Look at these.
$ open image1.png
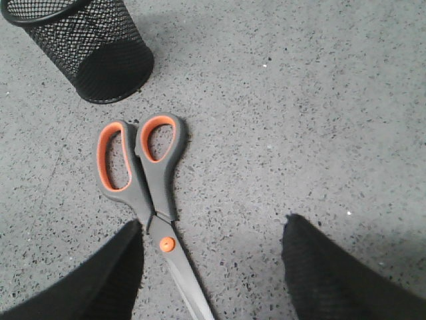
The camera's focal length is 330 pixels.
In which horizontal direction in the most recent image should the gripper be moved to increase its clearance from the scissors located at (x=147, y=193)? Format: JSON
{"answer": "right"}

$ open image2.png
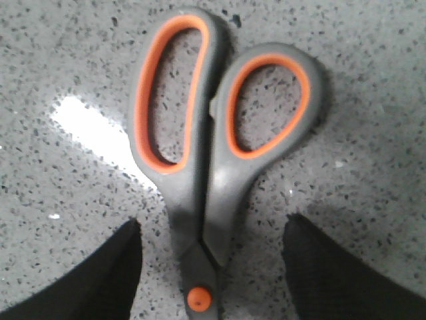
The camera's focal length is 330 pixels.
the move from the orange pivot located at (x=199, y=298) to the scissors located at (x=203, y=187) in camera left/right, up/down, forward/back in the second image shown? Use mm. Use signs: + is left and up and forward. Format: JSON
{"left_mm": -2, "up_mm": 47, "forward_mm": -1}

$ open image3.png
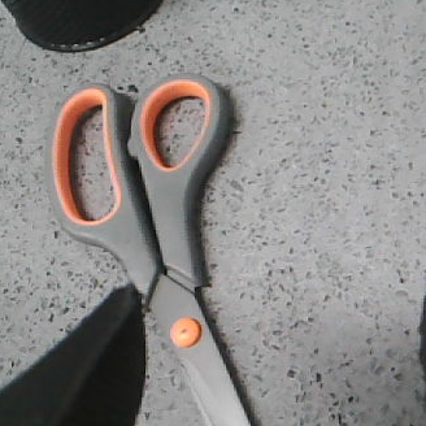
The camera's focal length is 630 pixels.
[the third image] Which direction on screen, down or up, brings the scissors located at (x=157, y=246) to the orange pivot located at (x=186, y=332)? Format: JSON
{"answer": "down"}

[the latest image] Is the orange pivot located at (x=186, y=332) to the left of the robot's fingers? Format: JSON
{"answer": true}

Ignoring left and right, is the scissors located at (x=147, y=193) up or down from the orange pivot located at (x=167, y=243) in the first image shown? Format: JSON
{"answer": "up"}

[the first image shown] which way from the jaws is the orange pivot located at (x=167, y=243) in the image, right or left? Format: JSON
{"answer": "left"}

